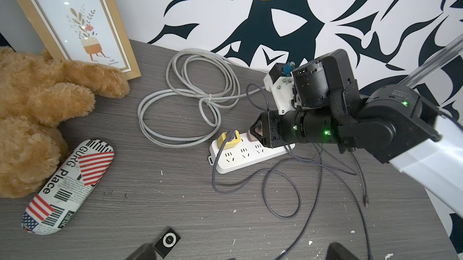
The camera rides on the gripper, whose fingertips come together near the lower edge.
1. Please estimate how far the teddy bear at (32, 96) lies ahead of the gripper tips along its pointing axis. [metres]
I'd say 0.224 metres.
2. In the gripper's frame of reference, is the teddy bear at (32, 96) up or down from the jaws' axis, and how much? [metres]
Move 0.037 metres up.
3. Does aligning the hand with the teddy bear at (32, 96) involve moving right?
no
